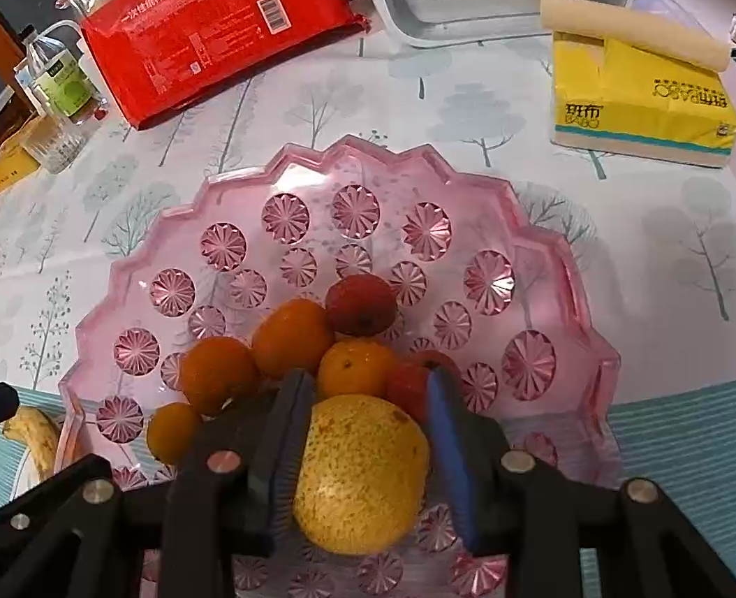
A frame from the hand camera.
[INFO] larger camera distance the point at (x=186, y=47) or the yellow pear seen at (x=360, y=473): the point at (x=186, y=47)
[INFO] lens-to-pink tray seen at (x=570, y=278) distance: 6 inches
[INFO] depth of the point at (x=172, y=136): 16 inches
